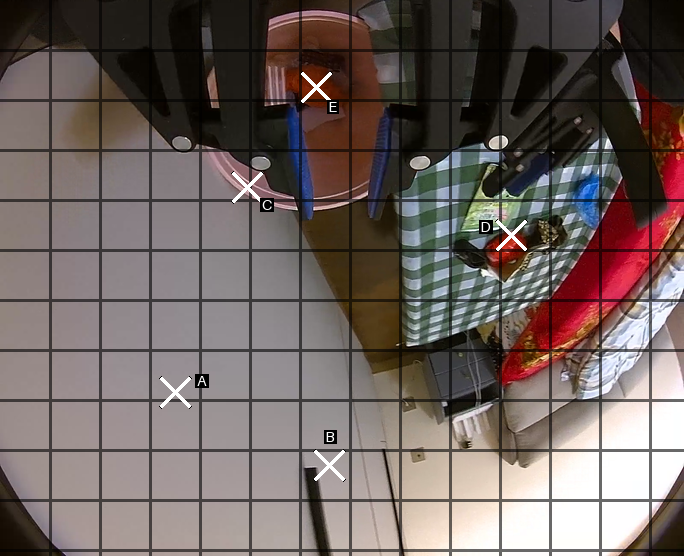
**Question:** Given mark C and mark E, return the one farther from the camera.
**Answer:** mark E

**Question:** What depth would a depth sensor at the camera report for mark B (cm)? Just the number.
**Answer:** 35.0

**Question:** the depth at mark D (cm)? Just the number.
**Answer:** 36.3

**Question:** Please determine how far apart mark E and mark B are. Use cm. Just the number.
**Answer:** 62.6

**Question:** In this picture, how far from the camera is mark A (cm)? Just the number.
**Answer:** 13.2

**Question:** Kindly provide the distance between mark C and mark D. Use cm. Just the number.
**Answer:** 40.4

